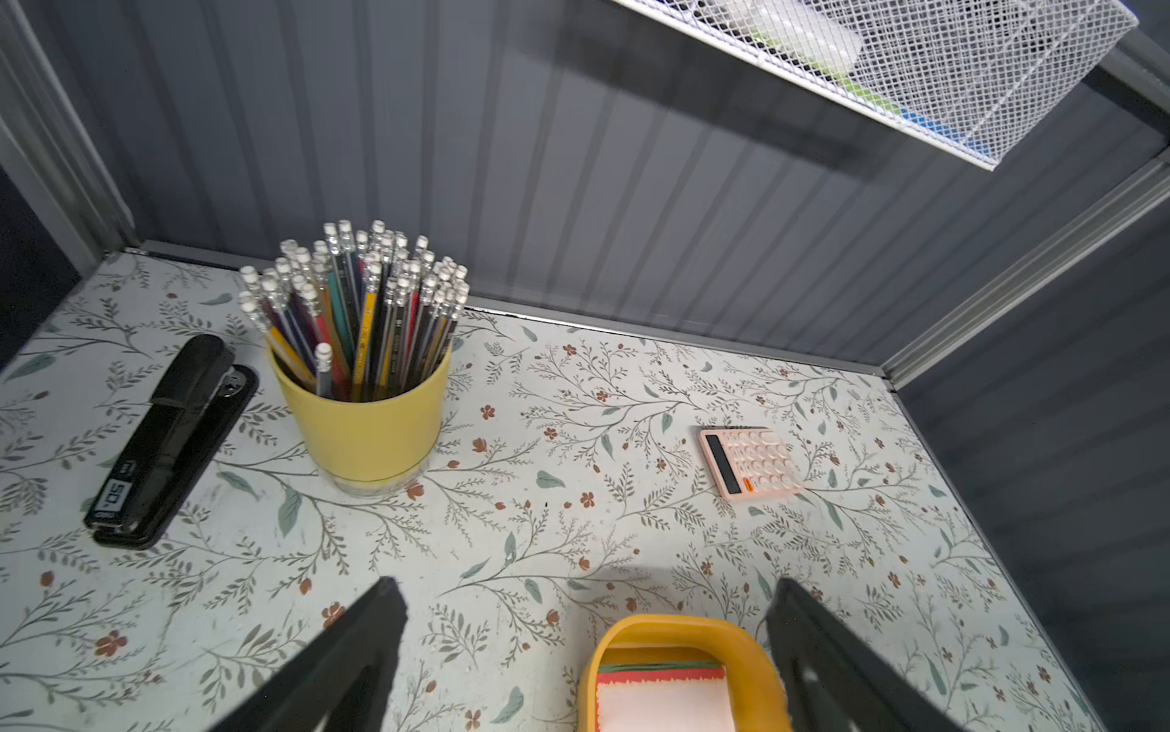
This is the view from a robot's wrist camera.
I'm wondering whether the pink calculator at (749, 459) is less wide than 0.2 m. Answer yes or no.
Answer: Yes.
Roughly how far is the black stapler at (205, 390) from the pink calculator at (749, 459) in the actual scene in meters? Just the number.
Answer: 0.557
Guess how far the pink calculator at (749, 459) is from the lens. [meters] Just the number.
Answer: 0.517
